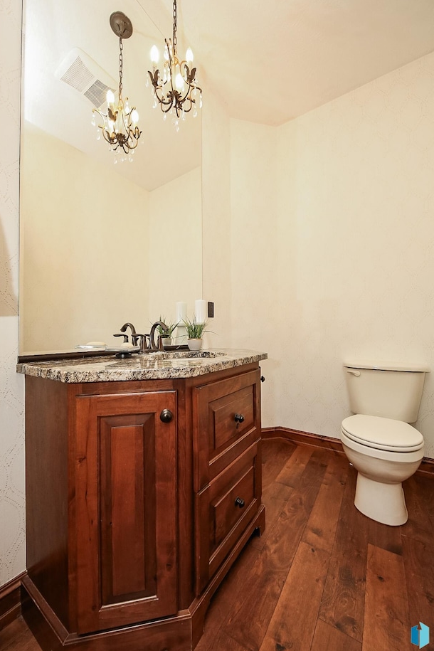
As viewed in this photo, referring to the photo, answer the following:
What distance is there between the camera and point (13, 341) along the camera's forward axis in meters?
0.98

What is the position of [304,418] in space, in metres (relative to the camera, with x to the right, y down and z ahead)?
(0.74, 0.79, 2.31)

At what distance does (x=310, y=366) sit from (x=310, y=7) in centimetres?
225

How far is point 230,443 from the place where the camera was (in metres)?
1.10

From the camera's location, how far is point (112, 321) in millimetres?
1353

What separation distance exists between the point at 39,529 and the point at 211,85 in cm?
272

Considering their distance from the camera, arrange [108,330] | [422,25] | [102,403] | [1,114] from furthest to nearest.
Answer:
[422,25]
[108,330]
[1,114]
[102,403]

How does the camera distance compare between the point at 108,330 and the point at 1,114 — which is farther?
the point at 108,330

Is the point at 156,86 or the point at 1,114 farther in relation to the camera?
the point at 156,86

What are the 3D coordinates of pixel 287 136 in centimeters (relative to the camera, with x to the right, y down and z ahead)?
(61, -163, 240)

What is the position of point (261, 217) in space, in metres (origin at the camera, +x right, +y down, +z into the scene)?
(0.38, -0.92, 2.37)

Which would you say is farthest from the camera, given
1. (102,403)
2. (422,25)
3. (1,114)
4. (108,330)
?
(422,25)

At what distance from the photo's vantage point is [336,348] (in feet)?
7.15

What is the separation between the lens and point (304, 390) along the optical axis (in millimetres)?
2319

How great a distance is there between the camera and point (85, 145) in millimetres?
1251

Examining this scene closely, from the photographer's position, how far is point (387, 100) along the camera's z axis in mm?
1981

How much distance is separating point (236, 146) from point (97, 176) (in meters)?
1.47

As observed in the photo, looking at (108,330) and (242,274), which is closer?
(108,330)

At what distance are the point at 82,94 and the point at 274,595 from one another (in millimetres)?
2201

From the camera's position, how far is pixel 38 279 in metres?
1.07

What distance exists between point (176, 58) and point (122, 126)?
45 cm

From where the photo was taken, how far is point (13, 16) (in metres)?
0.98

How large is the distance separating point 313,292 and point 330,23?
1.64 metres
